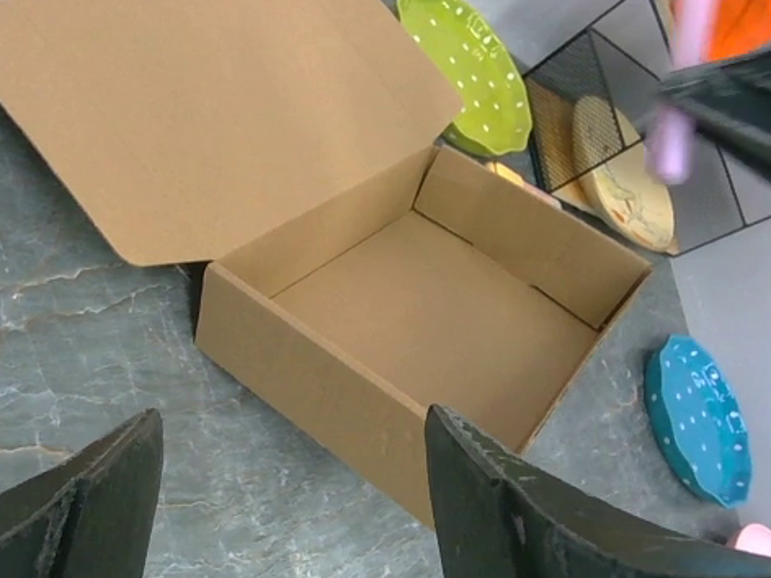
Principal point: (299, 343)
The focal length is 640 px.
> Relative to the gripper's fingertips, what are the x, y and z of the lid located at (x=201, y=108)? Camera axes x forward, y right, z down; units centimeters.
22.3, -5.6, -15.5
